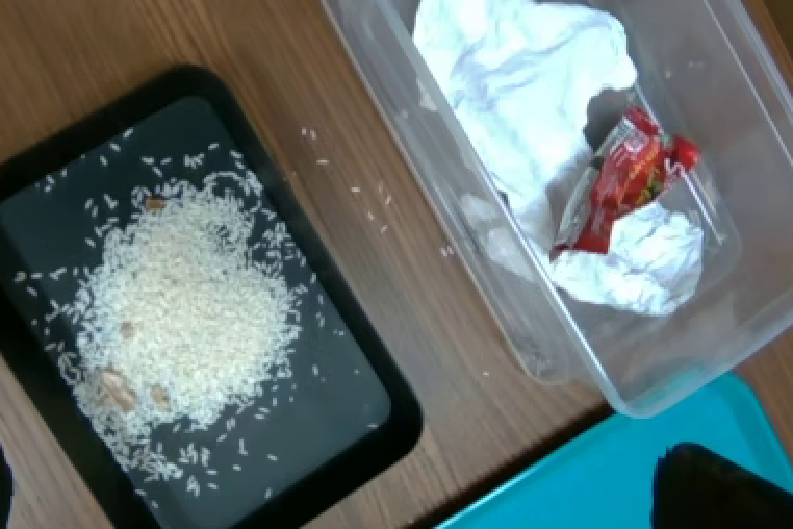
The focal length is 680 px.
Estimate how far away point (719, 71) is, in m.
0.413
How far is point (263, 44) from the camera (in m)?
0.439
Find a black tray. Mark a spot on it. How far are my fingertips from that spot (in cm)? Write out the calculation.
Where the fingertips would meet: at (330, 472), depth ≈ 9.5 cm
Black tray: at (11, 225), depth ≈ 40.8 cm
Forward = object depth - fingertip depth = 40.8 - 9.5 = 31.3 cm
Right of the fingertips ≈ -19.7 cm
Down from the fingertips ≈ -3.8 cm
Total distance = sqrt(forward^2 + right^2 + down^2) = sqrt(31.3^2 + (-19.7)^2 + (-3.8)^2) = 37.2 cm
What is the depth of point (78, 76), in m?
0.418
